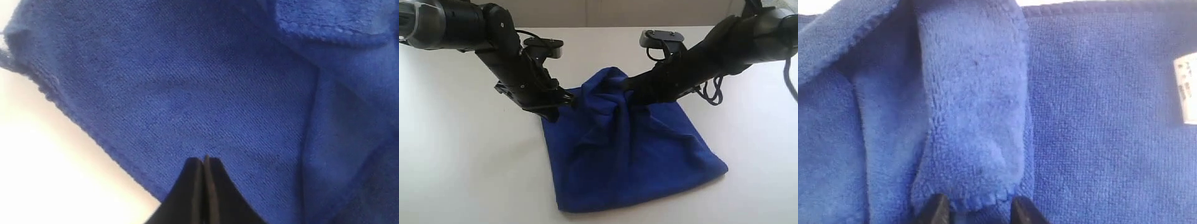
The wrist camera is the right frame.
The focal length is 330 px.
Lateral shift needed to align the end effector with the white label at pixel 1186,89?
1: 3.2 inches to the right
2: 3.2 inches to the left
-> 1
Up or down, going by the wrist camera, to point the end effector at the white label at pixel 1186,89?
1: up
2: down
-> 1
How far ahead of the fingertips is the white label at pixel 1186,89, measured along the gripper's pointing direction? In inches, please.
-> 1.1 inches
